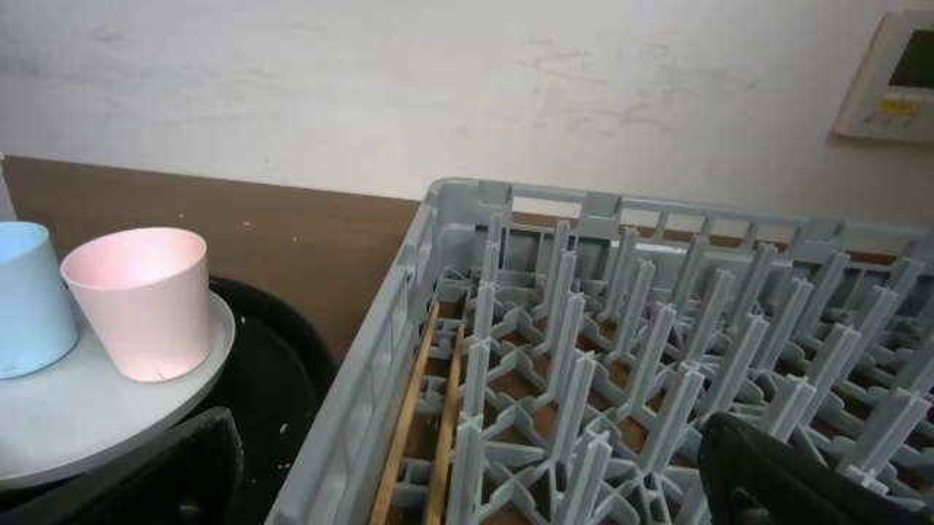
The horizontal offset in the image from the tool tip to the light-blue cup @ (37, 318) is 278 mm to the left.
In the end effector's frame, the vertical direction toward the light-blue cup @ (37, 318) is down.
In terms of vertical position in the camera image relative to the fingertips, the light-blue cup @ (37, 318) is further up.
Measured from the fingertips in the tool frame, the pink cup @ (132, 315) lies 194 mm to the left, 72 mm down and 163 mm forward.
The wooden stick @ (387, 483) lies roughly 178 mm from the fingertips.
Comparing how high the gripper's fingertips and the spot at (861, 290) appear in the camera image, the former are lower.
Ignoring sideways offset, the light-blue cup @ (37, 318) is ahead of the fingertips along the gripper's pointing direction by 188 mm.
